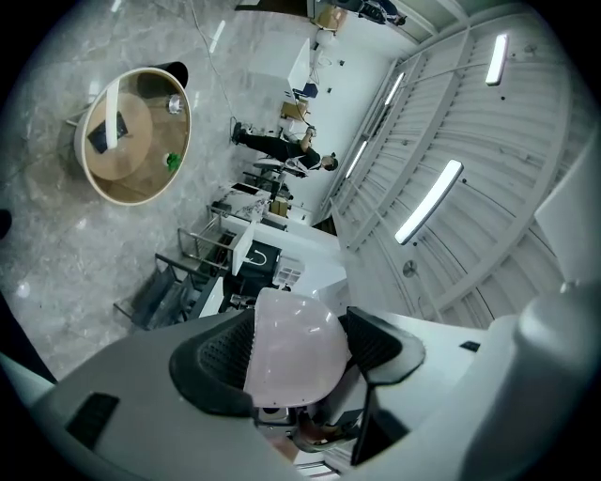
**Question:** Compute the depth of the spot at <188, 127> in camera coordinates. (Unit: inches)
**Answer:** about 21.8 inches

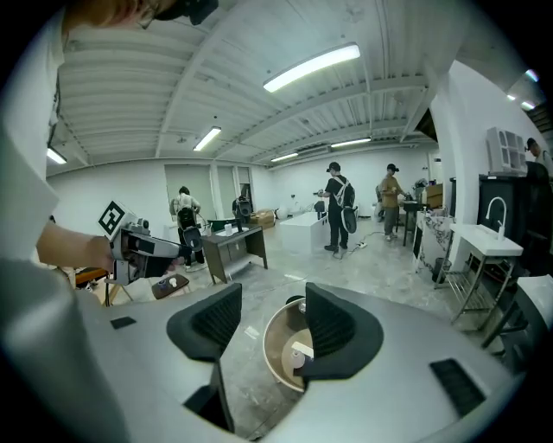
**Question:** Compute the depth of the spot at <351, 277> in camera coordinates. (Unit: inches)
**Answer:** about 62.4 inches

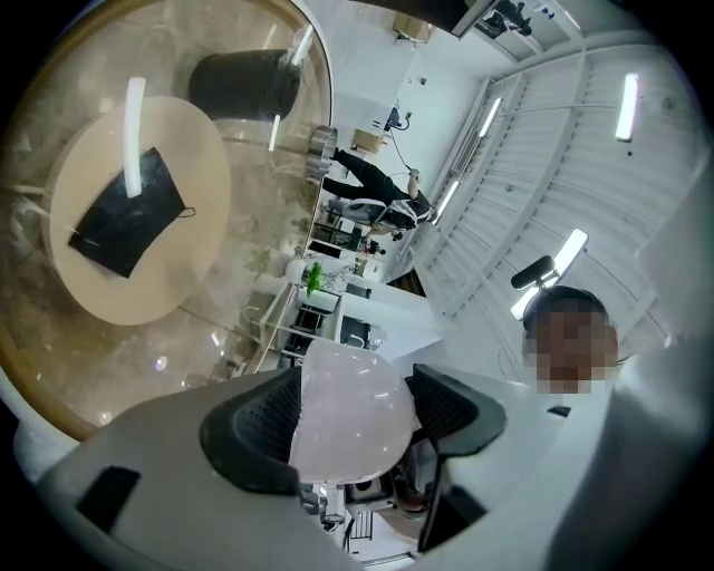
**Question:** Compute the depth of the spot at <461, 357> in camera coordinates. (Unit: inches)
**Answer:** about 90.5 inches

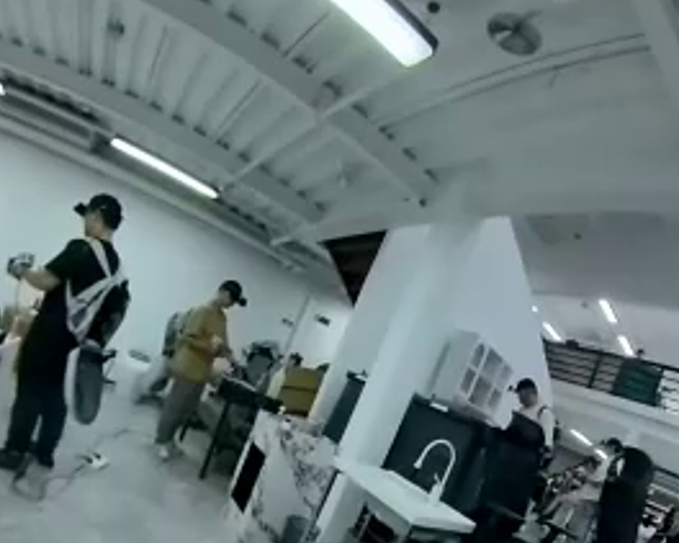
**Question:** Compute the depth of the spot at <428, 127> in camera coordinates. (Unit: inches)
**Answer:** about 107.6 inches

